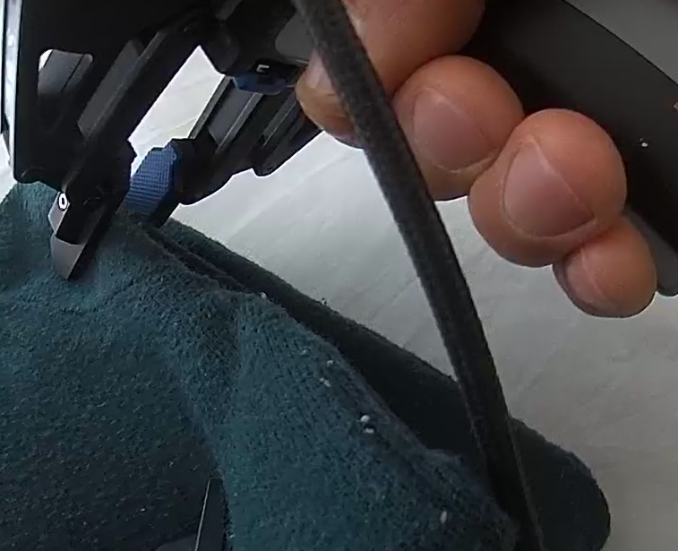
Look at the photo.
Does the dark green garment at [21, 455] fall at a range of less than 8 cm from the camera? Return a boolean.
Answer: False
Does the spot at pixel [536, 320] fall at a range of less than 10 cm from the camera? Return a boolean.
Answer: False
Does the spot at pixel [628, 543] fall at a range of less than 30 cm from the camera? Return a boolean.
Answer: True
